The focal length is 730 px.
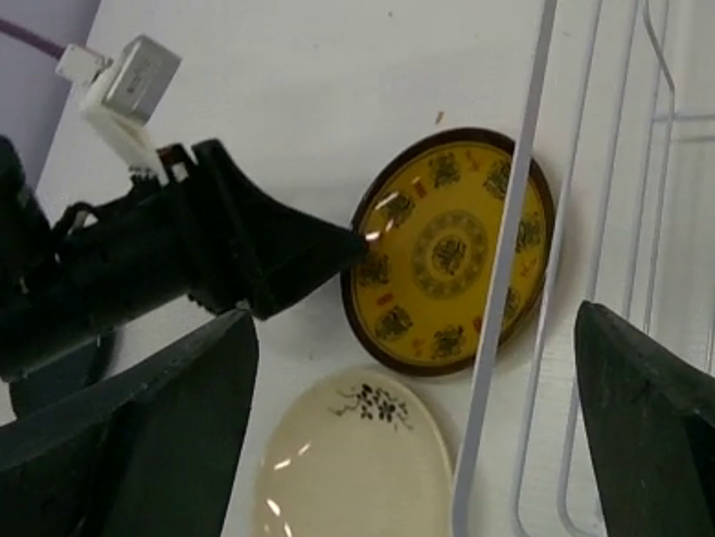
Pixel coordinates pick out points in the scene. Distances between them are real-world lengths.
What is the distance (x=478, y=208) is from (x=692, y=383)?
33.5cm

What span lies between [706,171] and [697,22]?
88 millimetres

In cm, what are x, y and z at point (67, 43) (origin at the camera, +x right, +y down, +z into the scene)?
(-34.4, -26.9, 89.0)

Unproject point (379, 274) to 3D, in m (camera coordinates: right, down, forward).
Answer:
(0.015, 0.004, 0.463)

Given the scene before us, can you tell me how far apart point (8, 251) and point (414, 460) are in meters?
0.23

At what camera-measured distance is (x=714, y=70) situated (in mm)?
352

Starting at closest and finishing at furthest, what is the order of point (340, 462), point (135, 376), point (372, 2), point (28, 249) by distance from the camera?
point (135, 376), point (28, 249), point (340, 462), point (372, 2)

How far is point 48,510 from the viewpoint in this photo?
7.4 cm

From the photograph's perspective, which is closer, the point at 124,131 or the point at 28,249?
the point at 28,249

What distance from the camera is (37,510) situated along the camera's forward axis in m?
0.07

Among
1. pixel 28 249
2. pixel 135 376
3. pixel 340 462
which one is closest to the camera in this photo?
pixel 135 376

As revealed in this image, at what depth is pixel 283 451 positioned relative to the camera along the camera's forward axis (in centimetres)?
47.1

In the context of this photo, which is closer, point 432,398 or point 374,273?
point 432,398

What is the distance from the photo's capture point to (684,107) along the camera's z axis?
0.36m

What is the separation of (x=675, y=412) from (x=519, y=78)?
14.97 inches

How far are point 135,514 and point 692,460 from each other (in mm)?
67

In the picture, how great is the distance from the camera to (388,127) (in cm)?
49.9

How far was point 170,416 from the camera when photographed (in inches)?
4.11

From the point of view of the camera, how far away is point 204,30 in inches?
27.76

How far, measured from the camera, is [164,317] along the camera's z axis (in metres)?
0.61

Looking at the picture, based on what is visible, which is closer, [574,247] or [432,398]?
[574,247]

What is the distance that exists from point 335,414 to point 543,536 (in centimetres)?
15.2

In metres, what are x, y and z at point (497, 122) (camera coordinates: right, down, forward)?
(0.086, -0.090, 0.438)
